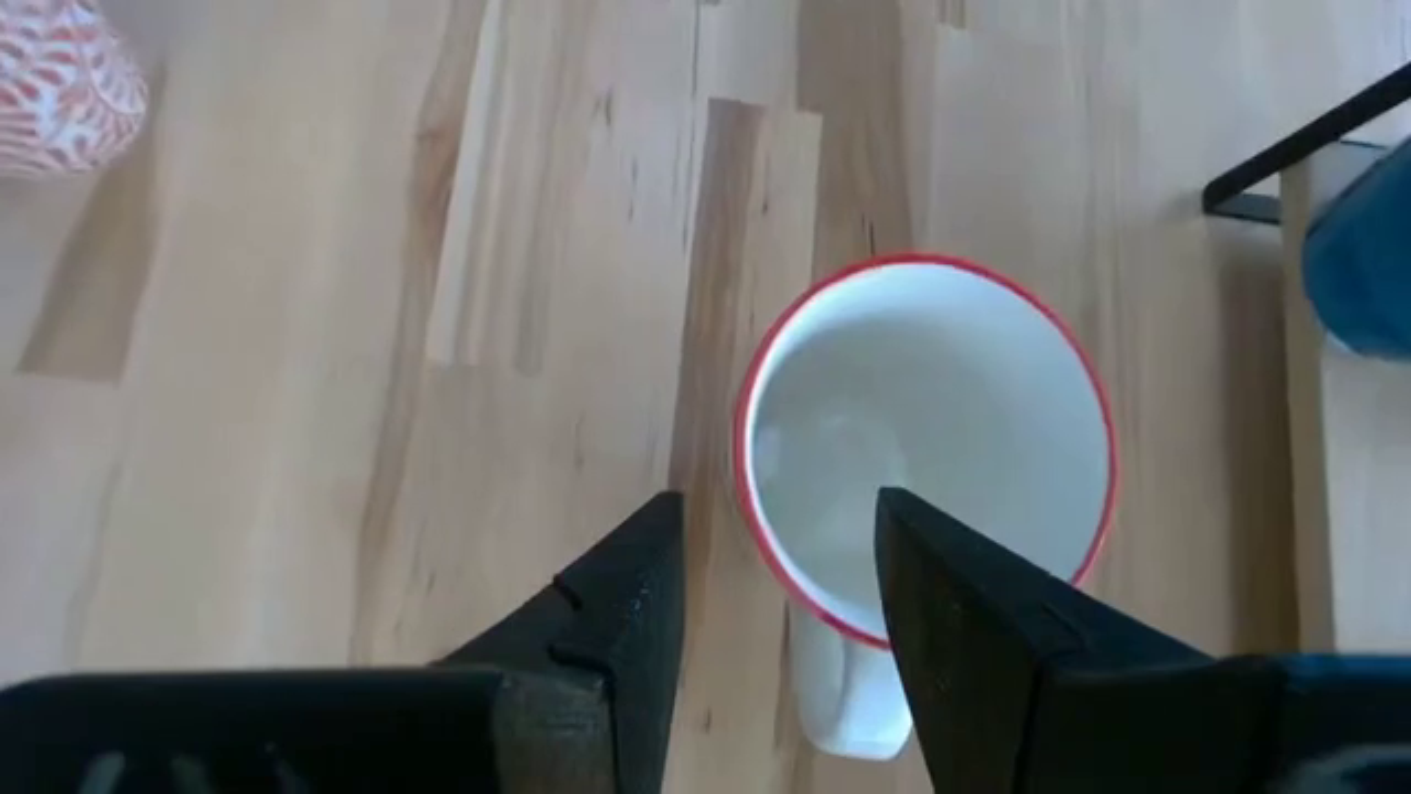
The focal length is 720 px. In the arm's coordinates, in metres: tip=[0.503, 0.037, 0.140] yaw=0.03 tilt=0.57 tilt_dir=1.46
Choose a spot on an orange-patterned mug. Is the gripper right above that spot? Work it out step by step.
Orange-patterned mug: at (71, 78)
Spot straight below the gripper: (754, 527)
Gap right in the picture: about -0.195 m
Gap up in the picture: about 0.132 m
Picture right, in the arm's axes = (cos(yaw), sin(yaw)) = (cos(0.03), sin(0.03)) = (1.000, 0.030)
Picture up, in the arm's axes = (-sin(yaw), cos(yaw)) = (-0.030, 1.000)
Move = gap right * picture right + gap up * picture up = -0.195 * (1.000, 0.030) + 0.132 * (-0.030, 1.000) = (-0.199, 0.126) m
New position = tip + move = (0.503, 0.037) + (-0.199, 0.126) = (0.304, 0.163) m
Length of the move = sqrt((-0.199)^2 + 0.126^2) = 0.236 m
Lined up (within 0.02 m)? 0.236 >= 0.02, so no
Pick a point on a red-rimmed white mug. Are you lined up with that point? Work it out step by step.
Red-rimmed white mug: at (922, 389)
Spot straight below the gripper: (754, 527)
Gap right in the picture: about 0.051 m
Gap up in the picture: about 0.037 m
Picture right, in the arm's axes = (cos(yaw), sin(yaw)) = (cos(0.03), sin(0.03)) = (1.000, 0.030)
Picture up, in the arm's axes = (-sin(yaw), cos(yaw)) = (-0.030, 1.000)
Move = gap right * picture right + gap up * picture up = 0.051 * (1.000, 0.030) + 0.037 * (-0.030, 1.000) = (0.050, 0.039) m
New position = tip + move = (0.503, 0.037) + (0.050, 0.039) = (0.553, 0.076) m
Length of the move = sqrt(0.050^2 + 0.039^2) = 0.063 m
Lined up (within 0.02 m)? 0.063 >= 0.02, so no
